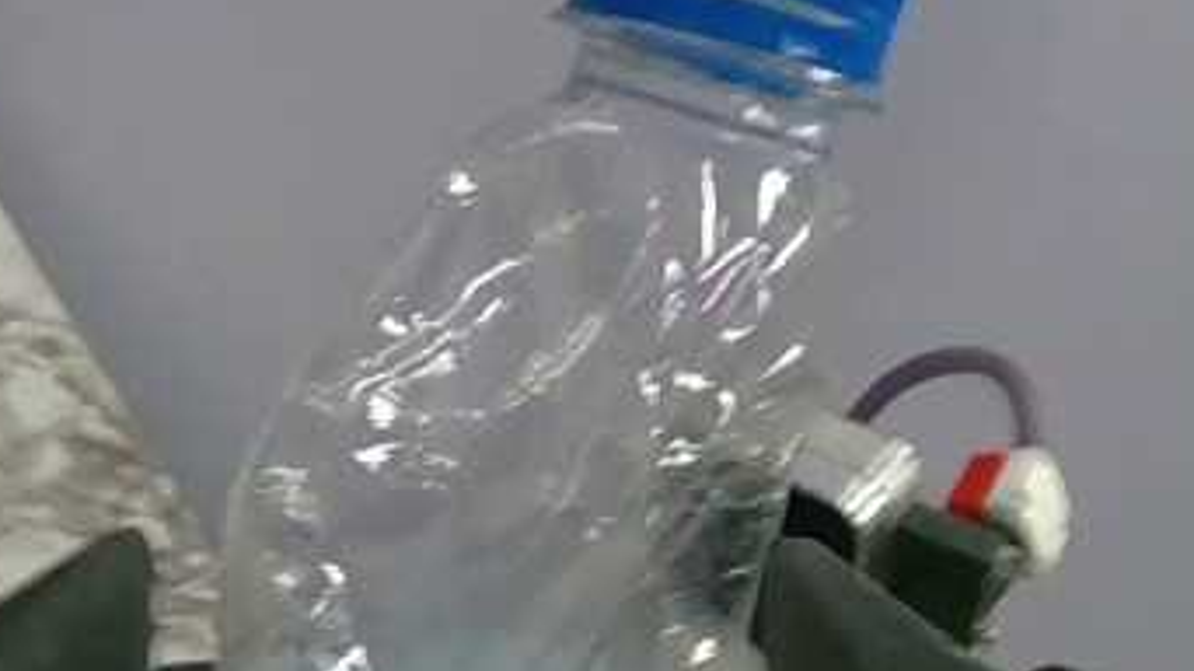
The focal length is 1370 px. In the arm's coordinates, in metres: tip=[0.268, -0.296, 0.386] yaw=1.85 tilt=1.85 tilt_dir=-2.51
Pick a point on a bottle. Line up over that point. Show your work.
Bottle: at (500, 515)
Going straight down, the gripper lands at: (455, 567)
Offset right in the picture ≈ -0.005 m, after correcting for the viewing angle (in raw pixels, the point is right of the landing spot)
Offset up in the picture ≈ -0.007 m, after correcting for the viewing angle (in raw pixels, the point is above the landing spot)
Picture right, in the arm's axes = (cos(yaw), sin(yaw)) = (cos(1.85), sin(1.85)) = (-0.276, 0.961)
Picture up, in the arm's axes = (-sin(yaw), cos(yaw)) = (-0.961, -0.276)
Move = offset right × picture right + offset up × picture up = -0.005 × (-0.276, 0.961) + (-0.007) × (-0.961, -0.276) = (0.008, -0.003) m
Target = tip + move = (0.268, -0.296) + (0.008, -0.003) = (0.276, -0.299) m
Distance to move = √(0.008² + (-0.003)²) = 0.009 m
Lined up before the move (within 0.02 m)? 0.009 < 0.02, so yes
